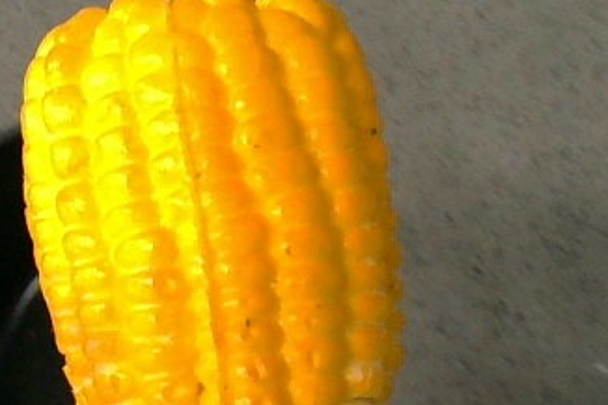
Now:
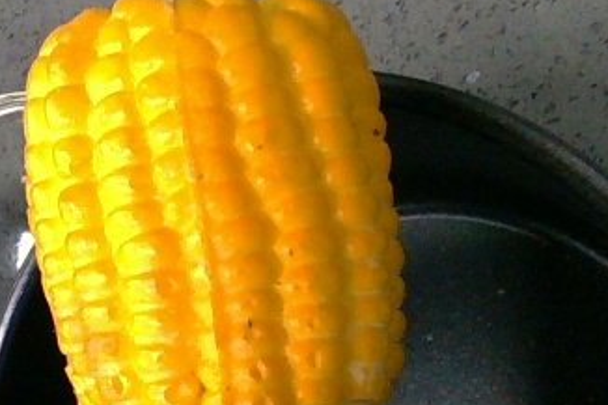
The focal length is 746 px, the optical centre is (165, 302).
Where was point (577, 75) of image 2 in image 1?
hidden
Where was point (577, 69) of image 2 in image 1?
hidden
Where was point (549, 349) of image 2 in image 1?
hidden
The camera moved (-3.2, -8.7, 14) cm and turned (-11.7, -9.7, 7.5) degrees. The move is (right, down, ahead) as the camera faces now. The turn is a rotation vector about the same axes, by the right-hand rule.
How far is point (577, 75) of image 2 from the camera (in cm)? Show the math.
Same point in image 1: hidden, so can't triangulate
Depth by eye ≈ 18.3 cm
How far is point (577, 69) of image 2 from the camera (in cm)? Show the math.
Same point in image 1: hidden, so can't triangulate
Depth by eye ≈ 18.3 cm
